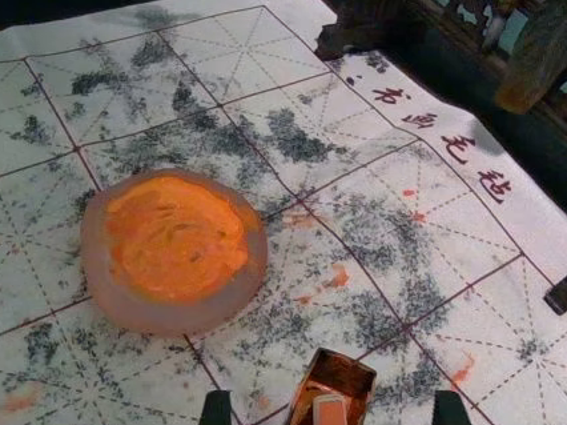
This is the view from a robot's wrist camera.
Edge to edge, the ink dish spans 3.7 in.
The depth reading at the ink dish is 9.8 in.
